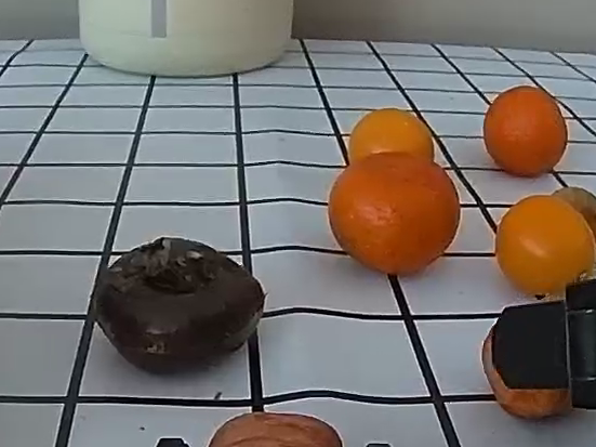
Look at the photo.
**Exceeds 9 centimetres in width: the dark wrinkled fruit located at (176, 304)?**
no

